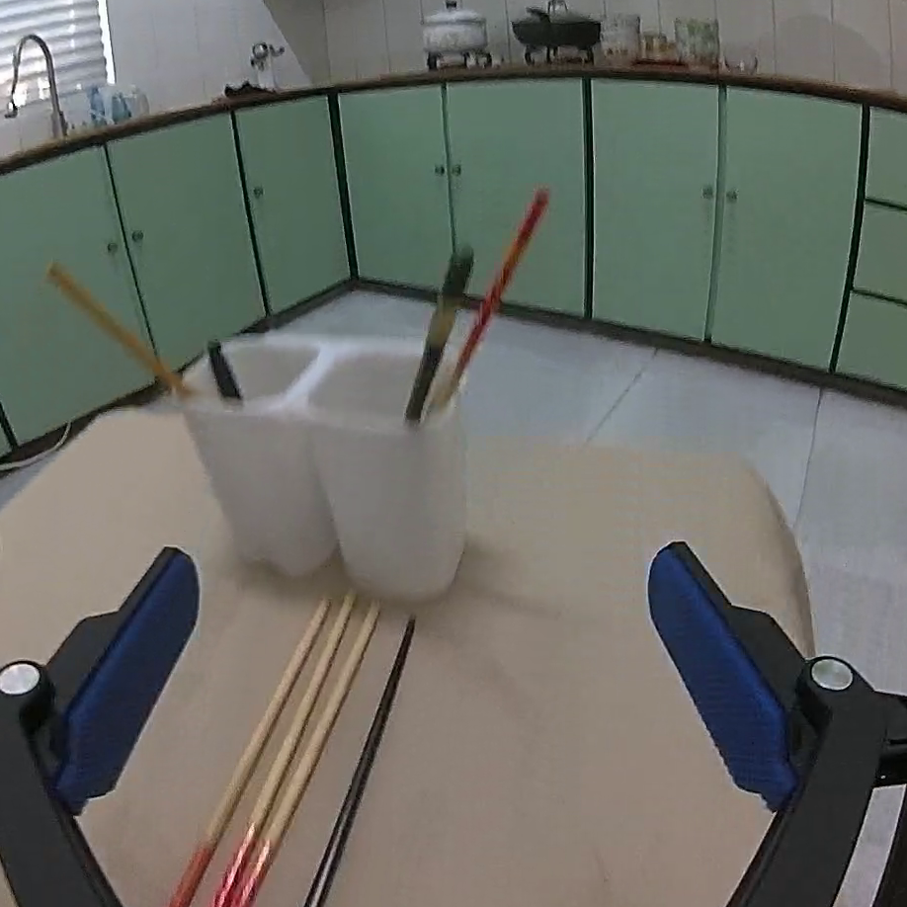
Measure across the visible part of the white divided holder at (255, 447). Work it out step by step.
Real span: about 13.4 cm
Edge pixels: (250, 337), (265, 562)
Apparent span = sqrt((265 - 250)^2 + (562 - 337)^2) = 225 px
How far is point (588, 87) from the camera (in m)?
1.441
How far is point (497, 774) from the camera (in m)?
0.225
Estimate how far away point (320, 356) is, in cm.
32.3
